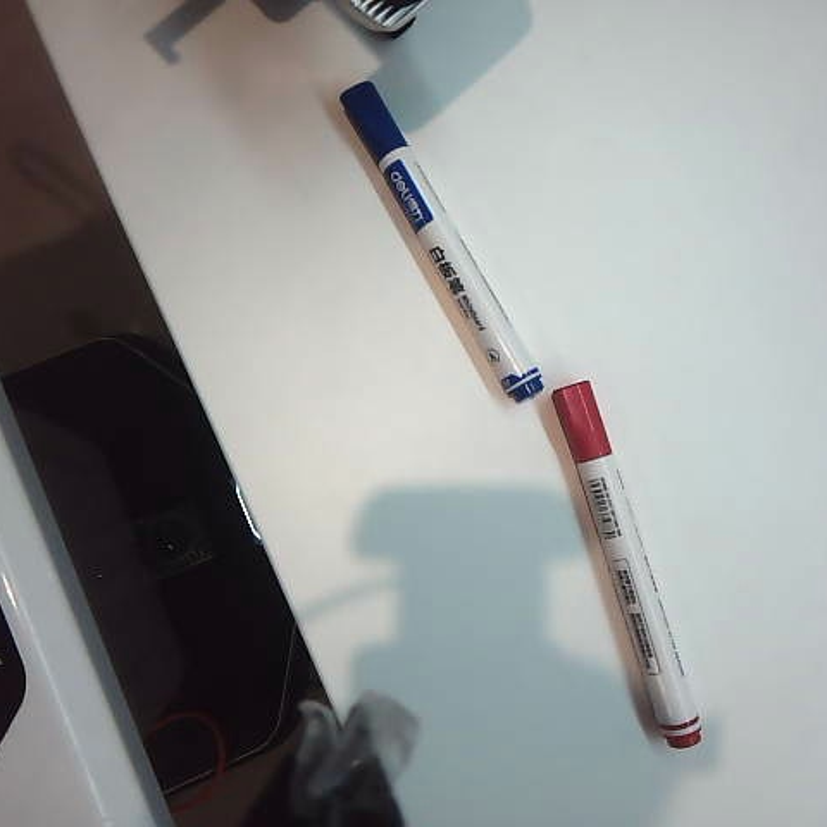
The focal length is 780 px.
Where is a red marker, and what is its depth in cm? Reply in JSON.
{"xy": [574, 404], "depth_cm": 31.0}
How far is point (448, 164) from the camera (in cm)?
33.1
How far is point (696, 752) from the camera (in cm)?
31.3
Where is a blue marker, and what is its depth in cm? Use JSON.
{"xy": [517, 374], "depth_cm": 31.1}
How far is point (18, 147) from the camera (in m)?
0.34
